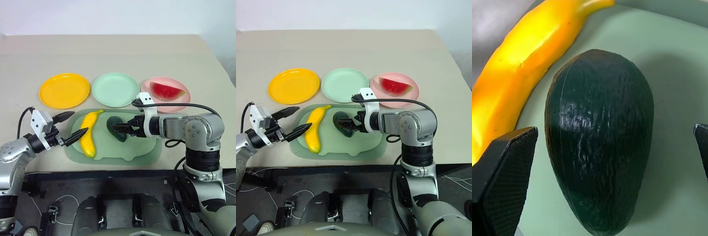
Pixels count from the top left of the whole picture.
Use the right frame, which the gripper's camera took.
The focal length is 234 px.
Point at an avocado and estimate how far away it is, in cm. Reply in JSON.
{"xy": [599, 137], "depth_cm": 8.8}
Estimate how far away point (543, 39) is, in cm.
16.6
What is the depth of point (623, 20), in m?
0.166
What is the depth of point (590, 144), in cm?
8.8
